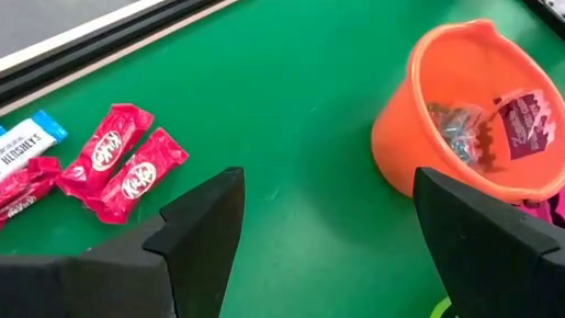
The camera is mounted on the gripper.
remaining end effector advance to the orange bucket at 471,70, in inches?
10.4 inches

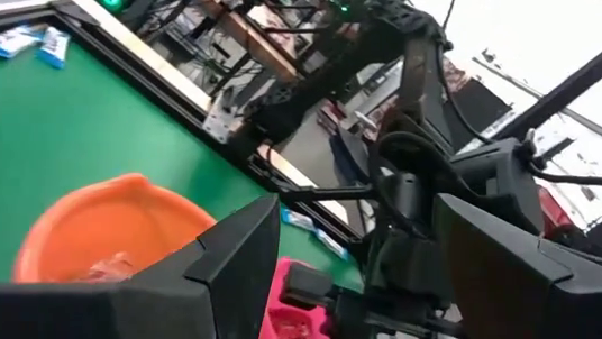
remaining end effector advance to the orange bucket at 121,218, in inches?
6.1 inches

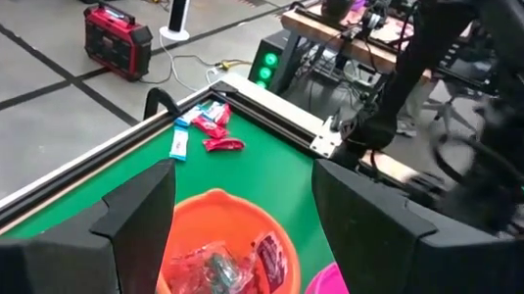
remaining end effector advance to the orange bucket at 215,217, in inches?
9.9 inches

